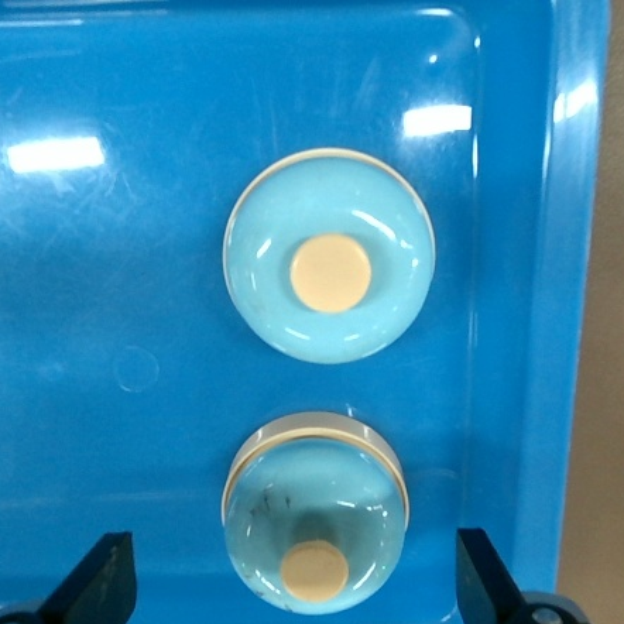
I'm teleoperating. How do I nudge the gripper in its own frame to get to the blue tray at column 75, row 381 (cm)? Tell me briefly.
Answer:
Move the gripper 7.6cm to the left, 4.3cm up and 2.8cm forward.
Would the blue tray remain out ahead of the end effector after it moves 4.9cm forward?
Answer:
Nope.
